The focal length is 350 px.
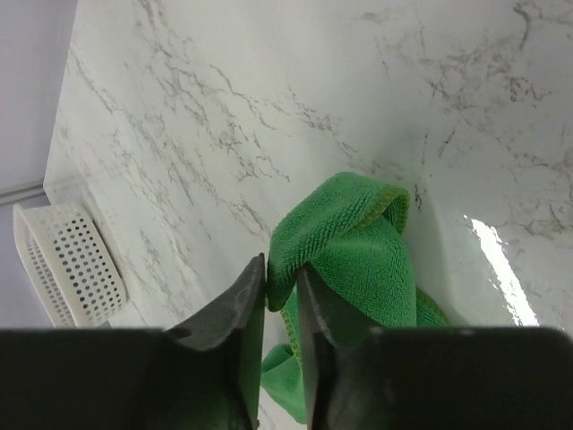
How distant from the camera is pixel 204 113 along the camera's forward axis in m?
0.263

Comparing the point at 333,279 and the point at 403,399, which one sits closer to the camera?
the point at 403,399

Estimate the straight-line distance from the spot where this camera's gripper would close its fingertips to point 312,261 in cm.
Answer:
1.4

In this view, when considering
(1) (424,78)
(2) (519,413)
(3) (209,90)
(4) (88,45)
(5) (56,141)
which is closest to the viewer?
(2) (519,413)

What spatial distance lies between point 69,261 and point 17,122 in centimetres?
22.7

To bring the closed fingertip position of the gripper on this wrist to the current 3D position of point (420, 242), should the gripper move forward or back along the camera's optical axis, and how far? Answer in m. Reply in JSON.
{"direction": "forward", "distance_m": 0.026}

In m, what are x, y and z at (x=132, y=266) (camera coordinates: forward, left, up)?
(0.512, 0.224, -0.074)

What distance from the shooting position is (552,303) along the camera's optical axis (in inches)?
5.61

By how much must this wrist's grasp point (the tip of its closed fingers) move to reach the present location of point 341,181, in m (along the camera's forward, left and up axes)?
(0.009, -0.027, 0.036)

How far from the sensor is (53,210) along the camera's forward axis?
0.533 metres

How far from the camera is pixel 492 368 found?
0.032 metres

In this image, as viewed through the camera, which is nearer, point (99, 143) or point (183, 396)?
point (183, 396)

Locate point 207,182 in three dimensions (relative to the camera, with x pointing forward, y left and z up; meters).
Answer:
(0.292, 0.065, 0.028)

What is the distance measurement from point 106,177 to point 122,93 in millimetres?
156

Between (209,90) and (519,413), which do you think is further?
(209,90)

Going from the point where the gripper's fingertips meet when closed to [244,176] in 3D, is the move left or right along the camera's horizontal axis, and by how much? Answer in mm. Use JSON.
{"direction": "left", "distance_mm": 27}

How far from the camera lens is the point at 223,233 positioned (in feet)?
0.994

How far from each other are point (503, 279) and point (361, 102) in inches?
4.08

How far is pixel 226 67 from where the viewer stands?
0.229m

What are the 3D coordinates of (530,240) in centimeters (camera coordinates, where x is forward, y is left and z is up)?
(14.0, -9.9, -1.0)

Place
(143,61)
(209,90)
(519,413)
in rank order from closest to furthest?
(519,413)
(209,90)
(143,61)

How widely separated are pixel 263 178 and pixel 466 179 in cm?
13.1

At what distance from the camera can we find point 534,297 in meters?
0.147

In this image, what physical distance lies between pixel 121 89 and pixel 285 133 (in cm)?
22.1

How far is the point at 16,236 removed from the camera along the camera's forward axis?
663mm

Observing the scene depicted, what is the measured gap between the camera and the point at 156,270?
449 millimetres

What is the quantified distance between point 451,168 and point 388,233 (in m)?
0.039
